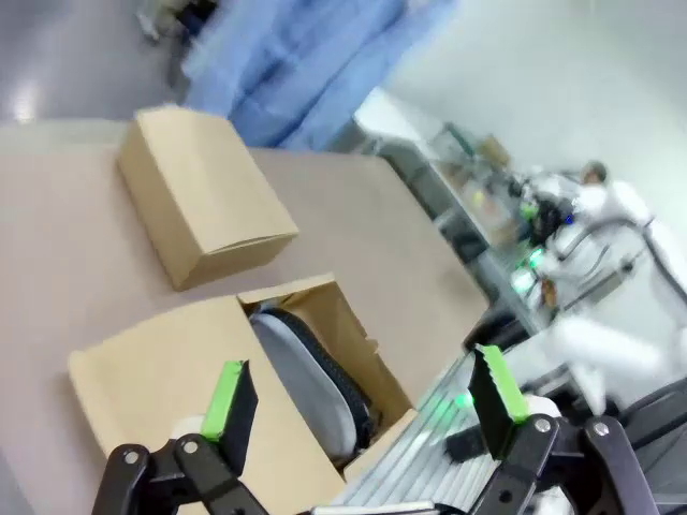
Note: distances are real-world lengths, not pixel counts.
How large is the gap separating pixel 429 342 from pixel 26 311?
0.714 m

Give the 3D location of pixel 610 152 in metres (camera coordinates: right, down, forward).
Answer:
(2.249, -0.929, 2.652)

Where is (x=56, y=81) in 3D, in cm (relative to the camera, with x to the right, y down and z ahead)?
(-140.0, -88.9, 137.9)

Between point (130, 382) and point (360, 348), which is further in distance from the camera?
point (360, 348)

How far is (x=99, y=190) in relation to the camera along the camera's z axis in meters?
0.462

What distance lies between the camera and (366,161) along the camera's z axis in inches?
44.19

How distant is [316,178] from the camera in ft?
2.857

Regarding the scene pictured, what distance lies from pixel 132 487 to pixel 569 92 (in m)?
3.759

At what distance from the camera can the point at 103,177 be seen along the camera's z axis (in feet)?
1.564

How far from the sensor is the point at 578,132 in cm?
281.4

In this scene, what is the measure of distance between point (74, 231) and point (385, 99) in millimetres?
1773

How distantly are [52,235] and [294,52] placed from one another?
589mm

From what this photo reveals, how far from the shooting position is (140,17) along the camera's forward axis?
6.686ft

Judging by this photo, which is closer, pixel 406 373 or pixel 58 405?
pixel 58 405

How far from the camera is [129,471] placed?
77 mm

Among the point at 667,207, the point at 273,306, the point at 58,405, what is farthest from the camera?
the point at 667,207

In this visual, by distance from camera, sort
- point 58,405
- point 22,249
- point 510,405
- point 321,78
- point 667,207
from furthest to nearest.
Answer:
point 667,207 → point 321,78 → point 22,249 → point 58,405 → point 510,405

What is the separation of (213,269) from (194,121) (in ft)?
0.767

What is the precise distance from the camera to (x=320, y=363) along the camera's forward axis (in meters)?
0.442

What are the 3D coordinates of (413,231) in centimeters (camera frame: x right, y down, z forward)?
(19.4, -8.8, 106.0)

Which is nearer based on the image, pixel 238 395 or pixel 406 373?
pixel 238 395

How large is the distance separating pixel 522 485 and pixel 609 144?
3560mm

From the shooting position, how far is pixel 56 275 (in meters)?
0.363
